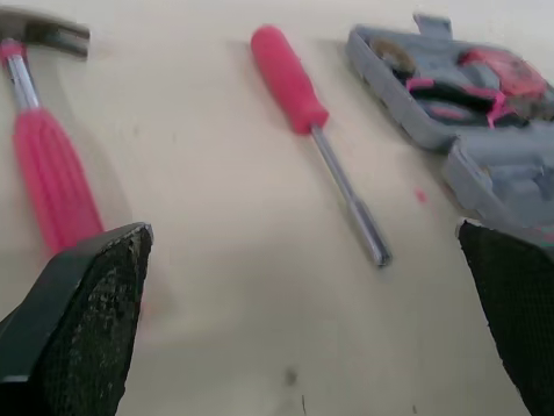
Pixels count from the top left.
Question: between the hammer at pixel (36, 134) and the point at (426, 115) which is further from camera
Answer: point at (426, 115)

Question: Which is closer to the camera if you compare the point at (497, 184) and the point at (505, 312)?
Answer: point at (505, 312)

Question: Find the difference in distance from the camera, the point at (477, 141) versus the point at (551, 272). Answer in cm. Leave out the unit.
Answer: 18.2

Question: How far away does the point at (388, 59) sit from the point where this was shot? Answer in cm. Leave out the unit.
Answer: 29.1

Question: How far does the point at (24, 40) lie from the point of view of this shot? Answer in cm. Leave out the unit.
Answer: 20.2

Question: How long would a straight line from the hammer at pixel (36, 134) to the point at (388, 59) be? Answer in cm. Leave out the unit.
Answer: 21.7

